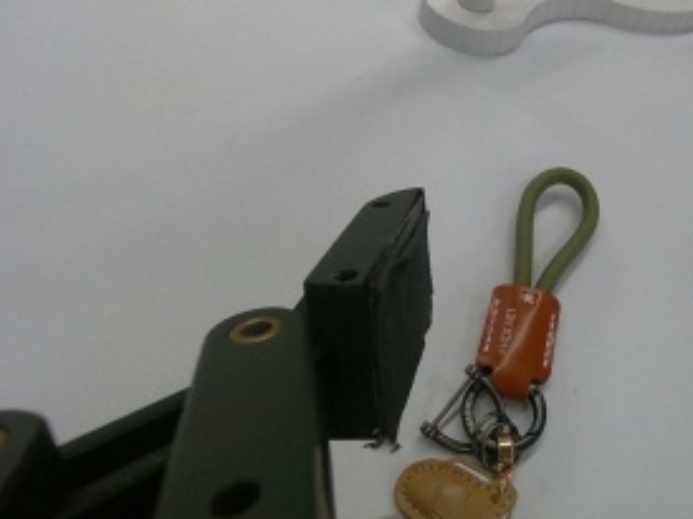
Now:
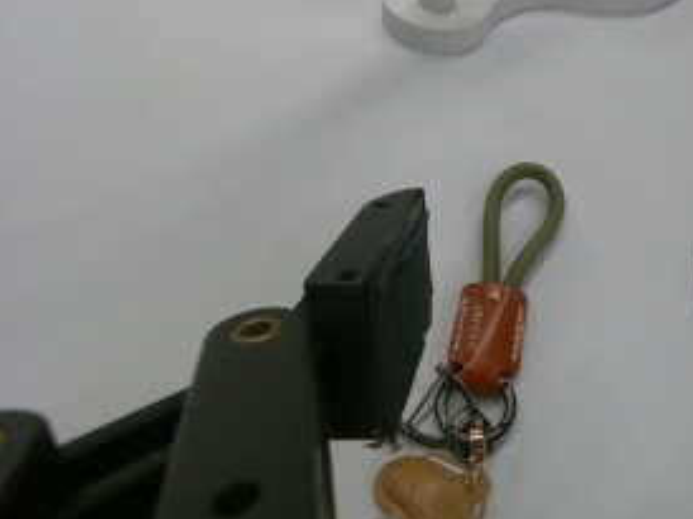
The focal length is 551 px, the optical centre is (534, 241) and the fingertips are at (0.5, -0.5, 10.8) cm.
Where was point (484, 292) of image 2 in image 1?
[516, 295]
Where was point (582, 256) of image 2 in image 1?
[613, 265]
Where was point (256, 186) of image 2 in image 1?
[278, 173]
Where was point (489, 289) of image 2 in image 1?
[521, 292]
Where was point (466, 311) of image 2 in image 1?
[497, 313]
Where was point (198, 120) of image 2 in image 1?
[224, 100]
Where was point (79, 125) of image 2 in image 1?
[96, 95]
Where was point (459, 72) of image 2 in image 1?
[494, 73]
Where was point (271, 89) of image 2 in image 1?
[303, 75]
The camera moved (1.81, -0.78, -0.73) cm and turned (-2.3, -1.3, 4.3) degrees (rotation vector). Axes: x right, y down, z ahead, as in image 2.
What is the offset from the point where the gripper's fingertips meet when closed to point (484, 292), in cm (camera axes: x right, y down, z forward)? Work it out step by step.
Same point in image 1: (516, 295)
Lens distortion: small
Corrected for the turn = (516, 295) rotated by (2.3, 1.3, -4.3) degrees = (532, 273)
Parallax in x = 532 - 484 = 48 px
Pixels from centre = 532 - 534 = -2 px
Depth = (focal length · move right - pixels from centre · move ahead) / parallax = (551 · 1.81 - (-2) · (-0.73)) / 48 = (997.31 - 1.46) / 48 = 995.85 / 48 = 20.7 cm
Right of the camera = (x - centre x) · depth / focal length = (484 - 534) · 20.7 / 551 = -1.9 cm
Down from the camera = (y - centre y) · depth / focal length = (292 - 241) · 20.7 / 551 = 1.9 cm
Offset = (right, down, depth) - fingertips = (-1.9, 1.9, 20.7) - (0.5, -0.5, 10.8) = (-2.4, 2.4, 9.9) cm
Would the fingertips close on that exact spot? no
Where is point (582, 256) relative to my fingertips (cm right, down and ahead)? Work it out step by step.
Same point in image 1: (613, 265)
Lens distortion: small
Corrected for the turn = (613, 265) rotated by (2.3, 1.3, -4.3) degrees = (626, 236)
Parallax in x = 626 - 582 = 44 px
Pixels from centre = 626 - 534 = 92 px
Depth = (focal length · move right - pixels from centre · move ahead) / parallax = (551 · 1.81 - 92 · (-0.73)) / 44 = (997.31 - (-67.16)) / 44 = 1064.47 / 44 = 24.2 cm
Right of the camera = (x - centre x) · depth / focal length = (582 - 534) · 24.2 / 551 = 2.1 cm
Down from the camera = (y - centre y) · depth / focal length = (256 - 241) · 24.2 / 551 = 0.7 cm
Offset = (right, down, depth) - fingertips = (2.1, 0.7, 24.2) - (0.5, -0.5, 10.8) = (1.6, 1.2, 13.4) cm
Would the fingertips close on that exact spot? no
